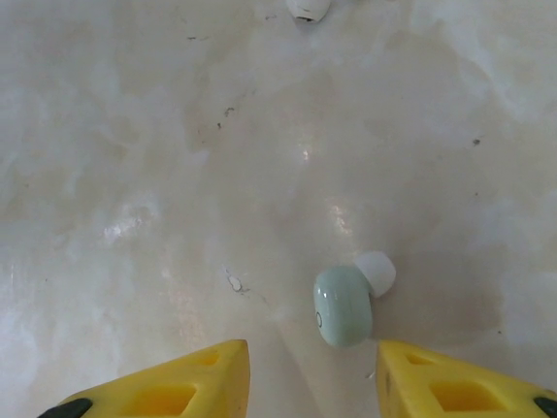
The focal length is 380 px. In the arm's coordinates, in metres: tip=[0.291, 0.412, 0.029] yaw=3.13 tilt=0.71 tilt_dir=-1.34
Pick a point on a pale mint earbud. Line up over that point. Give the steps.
Pale mint earbud: at (344, 288)
Going straight down, the gripper lands at: (324, 351)
Offset right in the image: about 0.006 m
Offset up in the image: about 0.018 m
Image right, in the arm's axes = (cos(yaw), sin(yaw)) = (cos(3.13), sin(3.13)) = (-1.000, 0.012)
Image up, in the arm's axes = (-sin(yaw), cos(yaw)) = (-0.012, -1.000)
Move = offset right * image right + offset up * image up = 0.006 * (-1.000, 0.012) + 0.018 * (-0.012, -1.000) = (-0.006, -0.018) m
New position = tip + move = (0.291, 0.412) + (-0.006, -0.018) = (0.285, 0.394) m
Distance to move = sqrt((-0.006)^2 + (-0.018)^2) = 0.019 m
Lined up to begin with (within 0.02 m)? 0.019 < 0.02, so yes
